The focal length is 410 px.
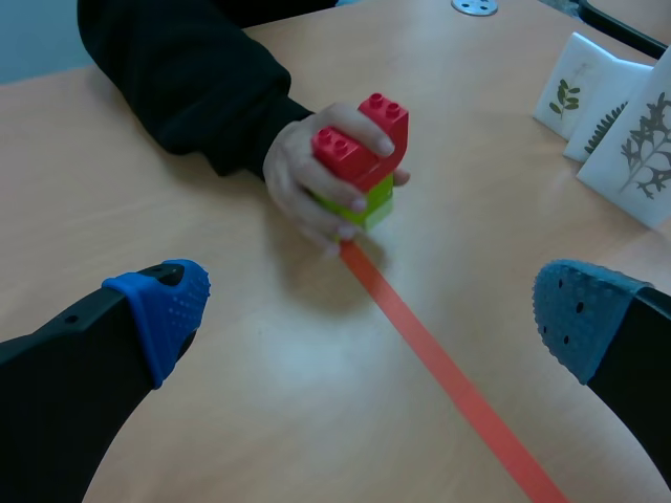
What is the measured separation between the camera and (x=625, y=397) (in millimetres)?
86

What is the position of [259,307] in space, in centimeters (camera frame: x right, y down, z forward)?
(-6.0, 3.7, 31.4)

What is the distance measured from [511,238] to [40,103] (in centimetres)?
49.9

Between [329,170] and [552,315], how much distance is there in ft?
0.662

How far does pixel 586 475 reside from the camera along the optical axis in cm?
25.9

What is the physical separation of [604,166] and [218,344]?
38.4cm

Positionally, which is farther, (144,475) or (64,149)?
(64,149)

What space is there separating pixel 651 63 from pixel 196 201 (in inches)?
25.79

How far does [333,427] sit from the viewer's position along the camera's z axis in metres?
0.268

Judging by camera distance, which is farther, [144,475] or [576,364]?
[144,475]

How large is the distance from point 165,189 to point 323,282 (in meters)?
0.174

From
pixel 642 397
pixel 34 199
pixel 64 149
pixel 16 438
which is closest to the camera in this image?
pixel 16 438

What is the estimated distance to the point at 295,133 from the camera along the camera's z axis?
0.313m

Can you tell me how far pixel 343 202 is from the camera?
0.282 m

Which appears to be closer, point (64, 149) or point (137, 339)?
point (137, 339)

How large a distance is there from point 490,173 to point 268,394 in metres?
0.292

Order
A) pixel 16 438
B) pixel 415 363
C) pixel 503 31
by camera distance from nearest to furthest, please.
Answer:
pixel 16 438
pixel 415 363
pixel 503 31

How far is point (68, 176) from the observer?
37.9cm

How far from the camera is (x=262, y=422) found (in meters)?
0.267

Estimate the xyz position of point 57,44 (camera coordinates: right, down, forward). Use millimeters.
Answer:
(-575, -440, 833)

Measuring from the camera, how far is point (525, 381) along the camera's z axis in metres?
0.290

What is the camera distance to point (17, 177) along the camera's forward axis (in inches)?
14.79

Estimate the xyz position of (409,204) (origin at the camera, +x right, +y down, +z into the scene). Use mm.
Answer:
(64, -50, 378)
